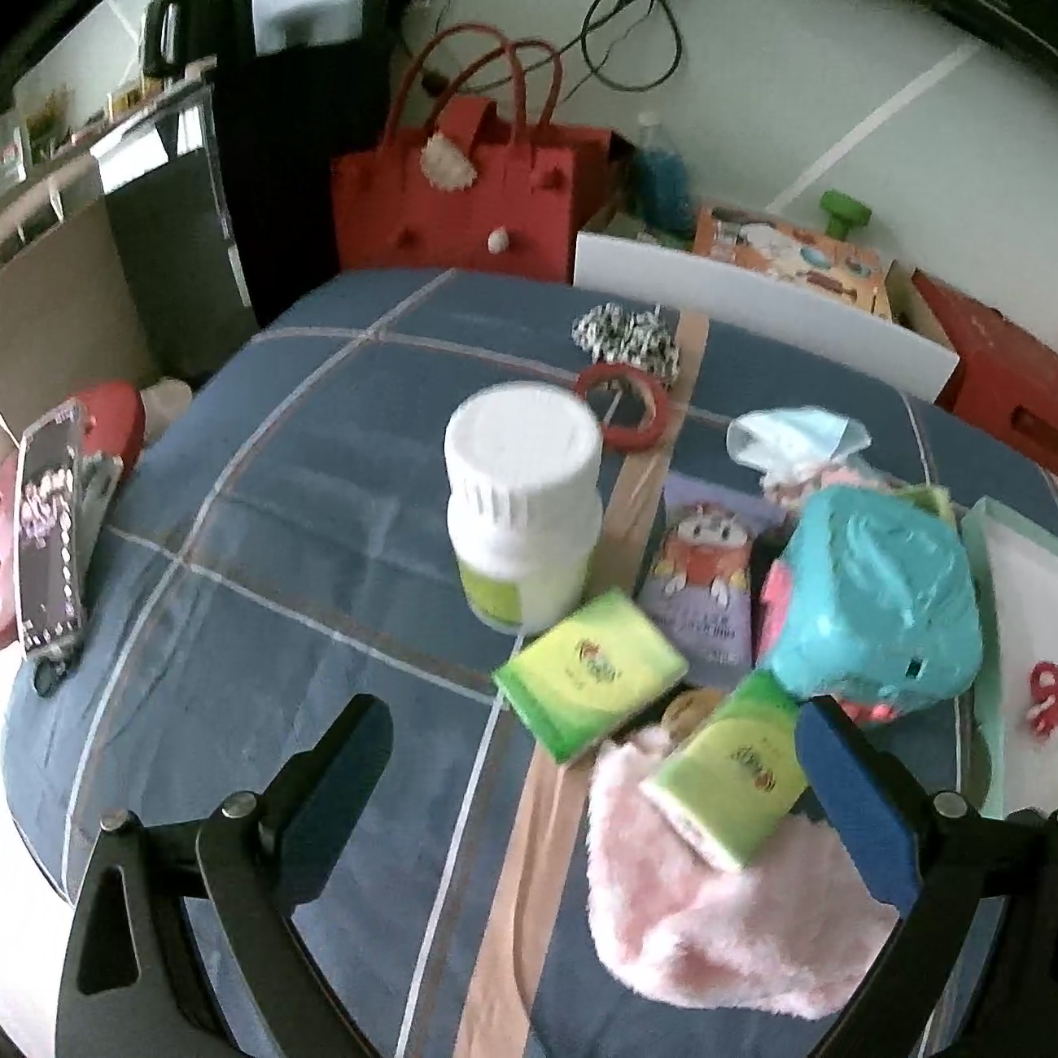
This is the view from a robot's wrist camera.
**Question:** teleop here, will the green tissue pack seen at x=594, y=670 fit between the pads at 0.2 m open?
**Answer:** Yes

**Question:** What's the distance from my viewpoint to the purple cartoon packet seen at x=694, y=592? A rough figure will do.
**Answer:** It's 0.21 m away.

